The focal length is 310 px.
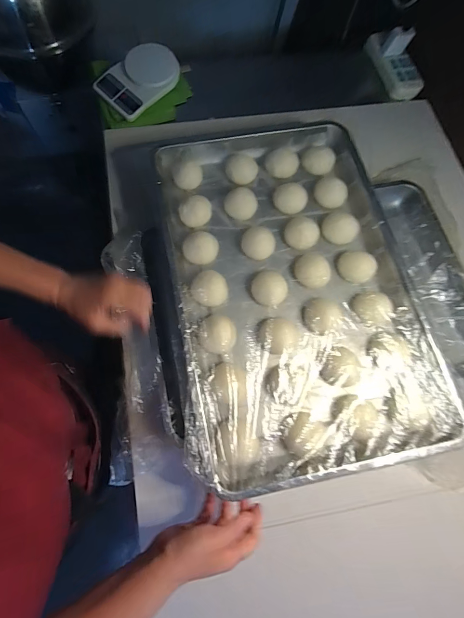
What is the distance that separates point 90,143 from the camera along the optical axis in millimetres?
1150

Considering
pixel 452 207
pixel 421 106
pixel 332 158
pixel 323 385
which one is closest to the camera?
pixel 323 385

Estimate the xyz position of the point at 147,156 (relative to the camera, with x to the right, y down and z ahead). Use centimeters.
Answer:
(-18.1, -32.6, 59.6)

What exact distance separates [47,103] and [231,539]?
1.30m

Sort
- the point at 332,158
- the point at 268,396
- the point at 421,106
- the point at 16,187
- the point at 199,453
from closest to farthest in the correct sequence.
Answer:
the point at 199,453 → the point at 268,396 → the point at 332,158 → the point at 421,106 → the point at 16,187

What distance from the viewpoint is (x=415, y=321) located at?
1.796 feet

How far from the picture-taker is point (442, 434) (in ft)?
1.70

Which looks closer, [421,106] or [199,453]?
[199,453]

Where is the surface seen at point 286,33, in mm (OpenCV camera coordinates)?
(205, -1091, 1133)

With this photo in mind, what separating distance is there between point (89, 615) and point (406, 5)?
130.5cm

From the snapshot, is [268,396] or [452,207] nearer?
[268,396]

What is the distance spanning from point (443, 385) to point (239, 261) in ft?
1.20

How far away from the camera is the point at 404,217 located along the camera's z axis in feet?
2.27

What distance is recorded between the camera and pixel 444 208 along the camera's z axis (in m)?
0.68

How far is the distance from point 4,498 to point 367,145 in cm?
87.1

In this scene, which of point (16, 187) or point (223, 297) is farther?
point (16, 187)

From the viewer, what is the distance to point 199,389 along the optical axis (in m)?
0.46

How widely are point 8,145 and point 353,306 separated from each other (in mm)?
1809

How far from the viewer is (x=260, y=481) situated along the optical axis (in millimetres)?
461

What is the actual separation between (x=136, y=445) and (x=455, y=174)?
2.893 feet

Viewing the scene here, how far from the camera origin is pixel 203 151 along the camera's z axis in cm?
57.8

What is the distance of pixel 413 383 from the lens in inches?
21.10

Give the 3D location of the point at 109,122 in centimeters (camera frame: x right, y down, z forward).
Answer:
(-30.0, -45.7, 66.2)
